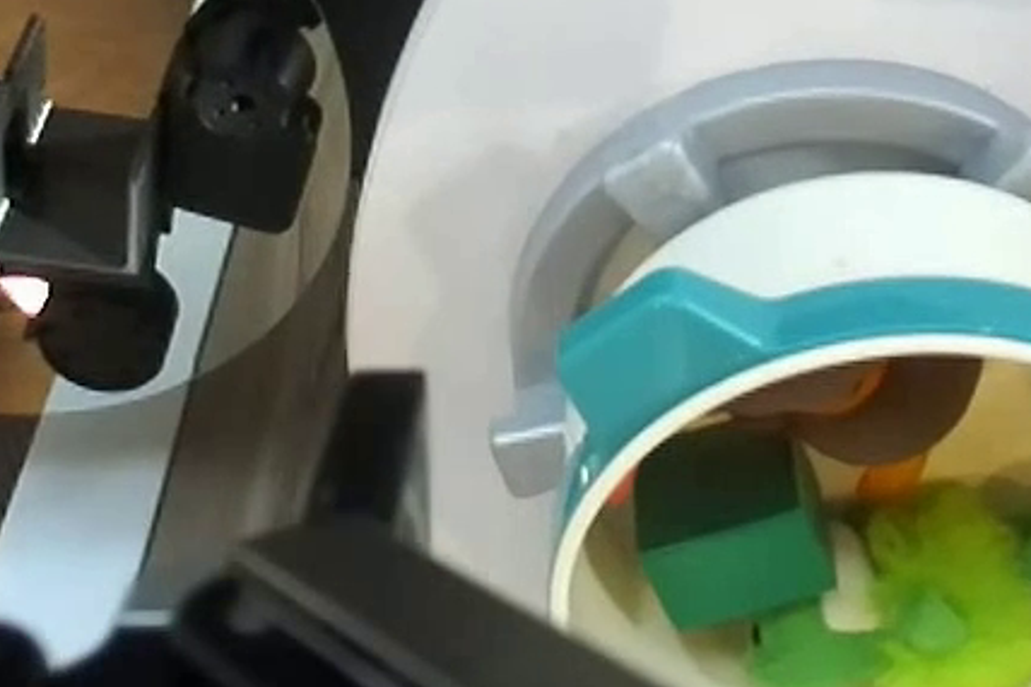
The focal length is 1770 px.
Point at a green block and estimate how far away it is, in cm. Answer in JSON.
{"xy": [721, 492], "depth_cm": 34.5}
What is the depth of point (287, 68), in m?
0.881
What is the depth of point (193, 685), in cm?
10.7
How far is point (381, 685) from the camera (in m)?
0.099
